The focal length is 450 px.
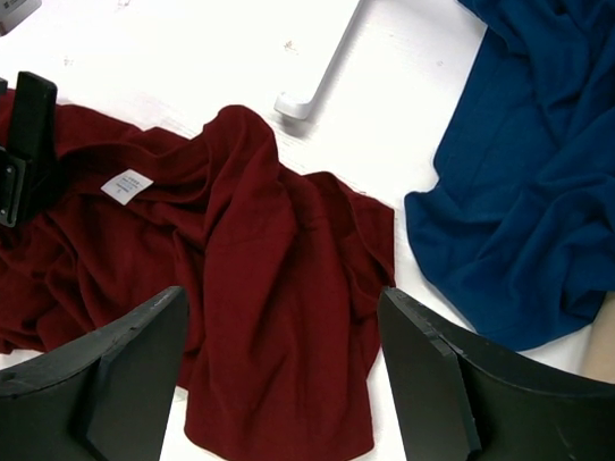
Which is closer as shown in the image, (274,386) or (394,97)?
(274,386)

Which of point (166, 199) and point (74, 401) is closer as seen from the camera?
point (74, 401)

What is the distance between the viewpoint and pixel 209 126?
0.361 metres

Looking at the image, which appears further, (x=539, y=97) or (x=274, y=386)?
(x=539, y=97)

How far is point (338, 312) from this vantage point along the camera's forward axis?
32.4cm

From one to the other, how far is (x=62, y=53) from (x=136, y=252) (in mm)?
266

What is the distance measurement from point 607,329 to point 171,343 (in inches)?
12.62

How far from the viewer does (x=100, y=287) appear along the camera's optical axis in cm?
33.4

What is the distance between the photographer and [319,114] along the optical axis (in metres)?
0.411

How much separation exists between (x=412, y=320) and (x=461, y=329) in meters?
0.012

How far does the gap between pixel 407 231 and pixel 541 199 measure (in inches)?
4.03

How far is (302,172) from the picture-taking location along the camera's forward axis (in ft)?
1.299

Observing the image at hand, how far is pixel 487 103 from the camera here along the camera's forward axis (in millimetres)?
397

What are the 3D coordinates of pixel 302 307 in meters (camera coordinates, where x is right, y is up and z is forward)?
(-0.004, -0.055, 0.323)

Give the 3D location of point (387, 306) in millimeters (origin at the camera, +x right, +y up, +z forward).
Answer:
(24, -23, 137)

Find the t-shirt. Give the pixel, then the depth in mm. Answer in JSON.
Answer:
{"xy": [252, 306], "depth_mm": 305}

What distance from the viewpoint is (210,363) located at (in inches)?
11.58

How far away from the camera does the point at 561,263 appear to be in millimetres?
331
